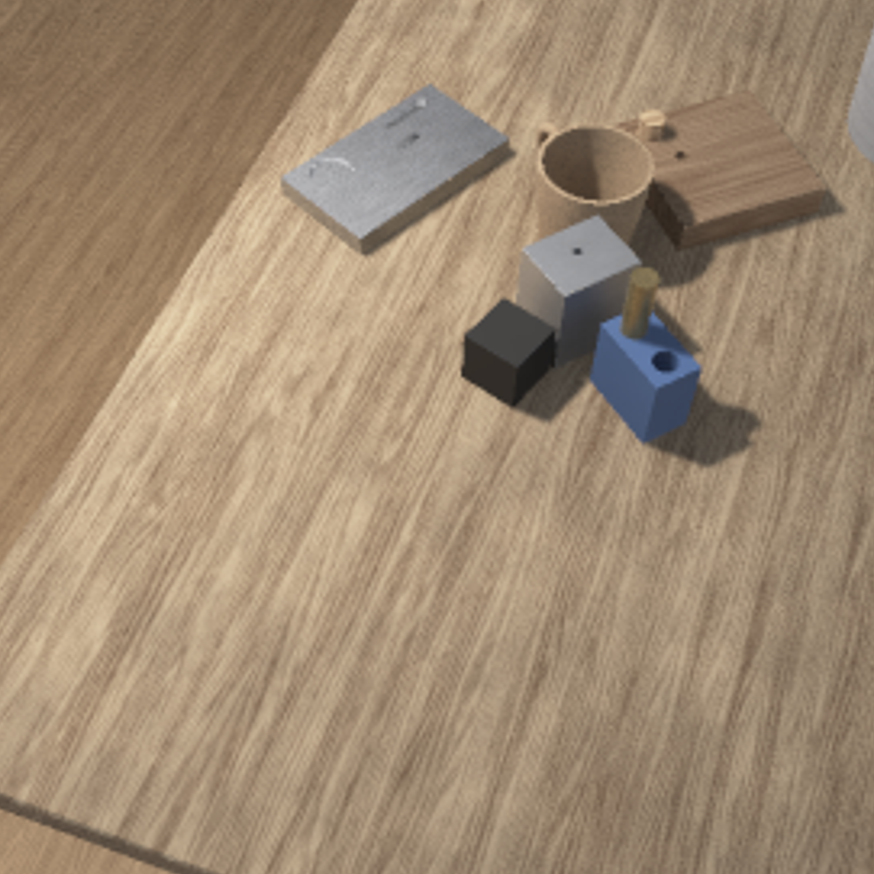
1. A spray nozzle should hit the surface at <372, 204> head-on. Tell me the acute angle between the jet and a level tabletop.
89 deg
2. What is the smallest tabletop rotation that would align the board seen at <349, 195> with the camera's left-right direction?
45 deg
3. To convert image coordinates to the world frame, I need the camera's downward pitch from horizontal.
53 deg
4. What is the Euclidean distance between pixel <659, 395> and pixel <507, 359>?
10.8 centimeters
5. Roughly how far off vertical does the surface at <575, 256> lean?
90 deg
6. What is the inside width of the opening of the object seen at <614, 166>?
8.0 centimeters
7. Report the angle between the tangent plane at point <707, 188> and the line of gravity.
90 deg
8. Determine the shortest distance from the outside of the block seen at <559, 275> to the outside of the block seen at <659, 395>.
2.2 centimeters
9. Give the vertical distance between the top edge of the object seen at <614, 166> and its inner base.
7.3 centimeters
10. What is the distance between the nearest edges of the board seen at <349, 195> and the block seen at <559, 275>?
13.1 centimeters
